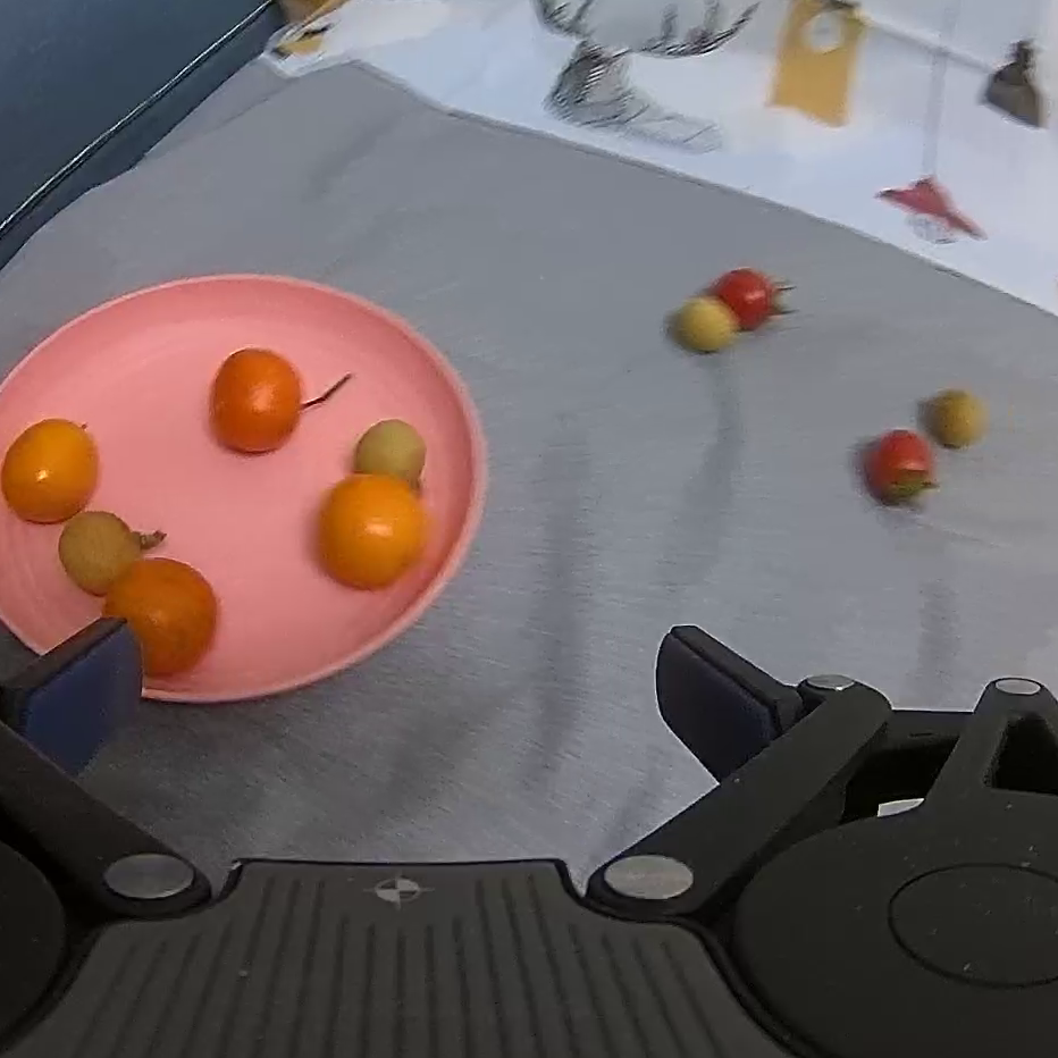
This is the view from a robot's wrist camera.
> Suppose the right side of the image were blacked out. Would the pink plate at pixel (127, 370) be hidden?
No.
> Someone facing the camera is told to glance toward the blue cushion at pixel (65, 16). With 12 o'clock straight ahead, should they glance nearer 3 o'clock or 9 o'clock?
3 o'clock.
